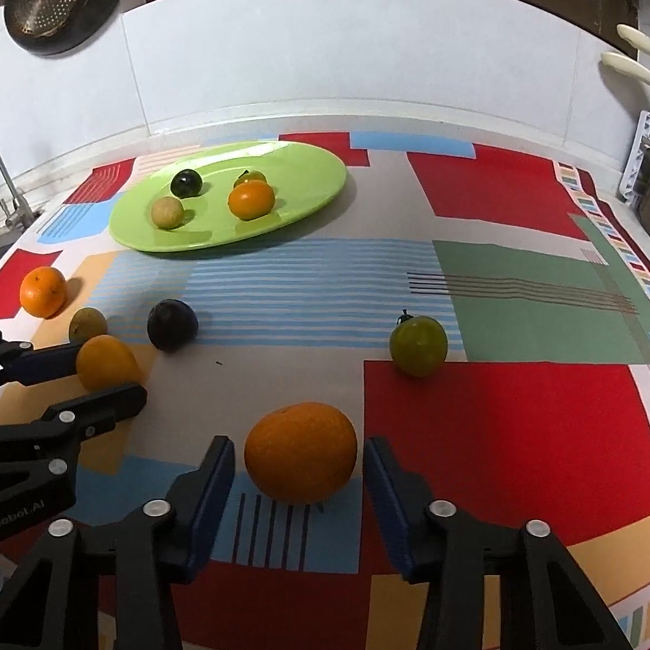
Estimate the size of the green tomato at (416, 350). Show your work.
True span ≈ 2.8 cm
Opposite edges: (410, 376), (426, 316)
Apparent span = sqrt((426 - 410)^2 + (376 - 316)^2) = 62 px
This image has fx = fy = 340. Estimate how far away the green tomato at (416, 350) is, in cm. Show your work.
Distance from the camera = focal length * true span / apparent span = 340 * 2.8 / 62 = 15.4 cm
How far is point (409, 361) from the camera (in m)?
0.15
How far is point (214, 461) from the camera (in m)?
0.10
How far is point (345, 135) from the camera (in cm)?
34.2
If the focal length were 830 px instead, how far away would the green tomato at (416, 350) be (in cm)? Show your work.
Distance from the camera = focal length * true span / apparent span = 830 * 2.8 / 62 = 37.5 cm
